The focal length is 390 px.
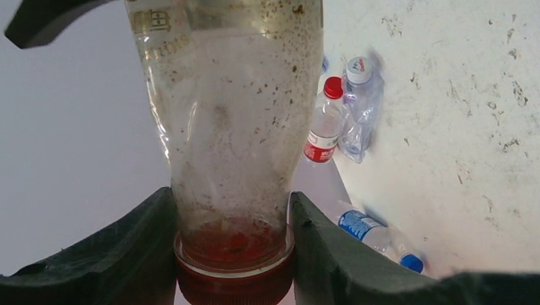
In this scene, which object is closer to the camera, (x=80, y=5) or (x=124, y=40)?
(x=80, y=5)

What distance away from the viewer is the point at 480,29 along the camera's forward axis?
346 millimetres

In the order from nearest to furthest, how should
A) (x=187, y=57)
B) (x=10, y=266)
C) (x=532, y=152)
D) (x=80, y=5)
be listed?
(x=187, y=57) < (x=80, y=5) < (x=532, y=152) < (x=10, y=266)

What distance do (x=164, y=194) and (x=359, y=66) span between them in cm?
41.9

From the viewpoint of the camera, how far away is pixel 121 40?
75.0cm

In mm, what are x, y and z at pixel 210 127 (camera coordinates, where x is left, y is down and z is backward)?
(14, -6, -88)

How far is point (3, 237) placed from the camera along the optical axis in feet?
2.178

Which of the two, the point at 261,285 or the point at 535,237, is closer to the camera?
the point at 261,285

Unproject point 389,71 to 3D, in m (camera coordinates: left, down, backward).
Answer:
(-0.150, -0.103, -0.499)

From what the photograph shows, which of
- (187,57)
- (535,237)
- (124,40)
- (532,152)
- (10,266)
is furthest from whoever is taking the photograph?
(124,40)

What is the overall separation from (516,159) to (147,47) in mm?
380

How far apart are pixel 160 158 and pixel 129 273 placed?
685mm

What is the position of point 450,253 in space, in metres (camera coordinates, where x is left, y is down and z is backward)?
(-0.239, 0.134, -0.525)

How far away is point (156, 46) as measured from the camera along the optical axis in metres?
0.080

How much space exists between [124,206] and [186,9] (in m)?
0.703

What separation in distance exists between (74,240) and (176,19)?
2.387 ft

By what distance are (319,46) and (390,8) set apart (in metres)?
0.406

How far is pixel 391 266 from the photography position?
0.079 m

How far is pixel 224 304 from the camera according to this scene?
10.7 centimetres

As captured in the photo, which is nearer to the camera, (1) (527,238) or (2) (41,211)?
(1) (527,238)

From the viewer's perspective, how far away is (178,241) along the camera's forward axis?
0.395 feet

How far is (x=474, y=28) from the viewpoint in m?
0.352

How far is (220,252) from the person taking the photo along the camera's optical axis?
106 millimetres
